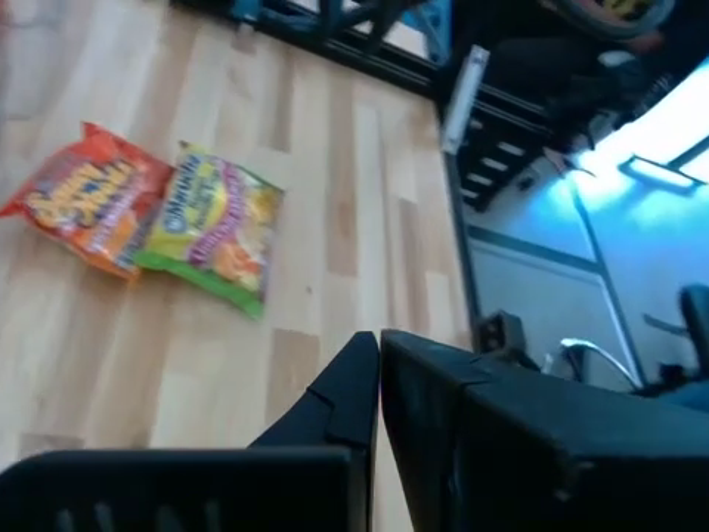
The green packet near (207, 244): how wide? Measure in centimeters. Number only.
10.2

will need to grip the red-orange packet near (86, 200), how wide is it
Measure in centimeters. Number only.
9.7

